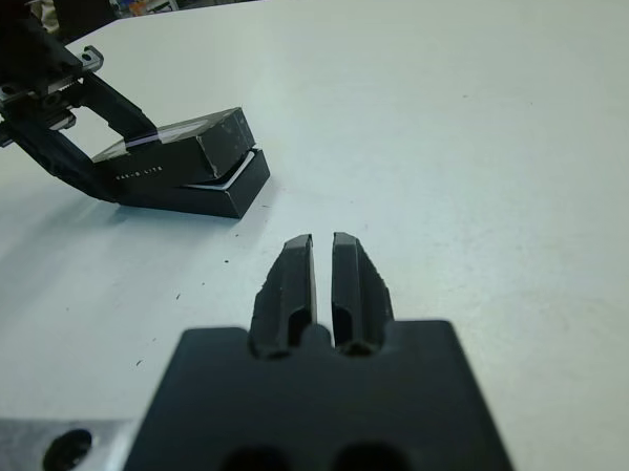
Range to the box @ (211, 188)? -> About 7.7 in from the camera.
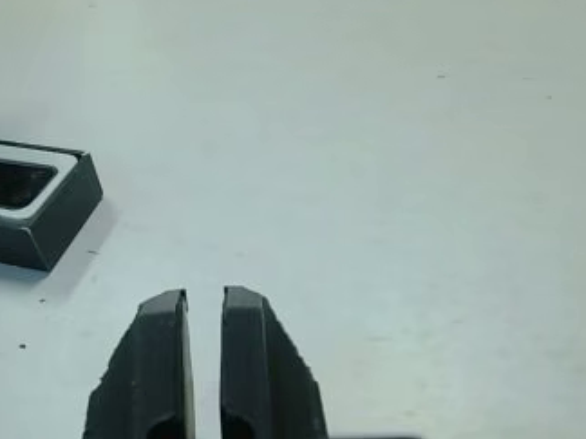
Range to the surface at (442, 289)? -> About 7.5 in from the camera.
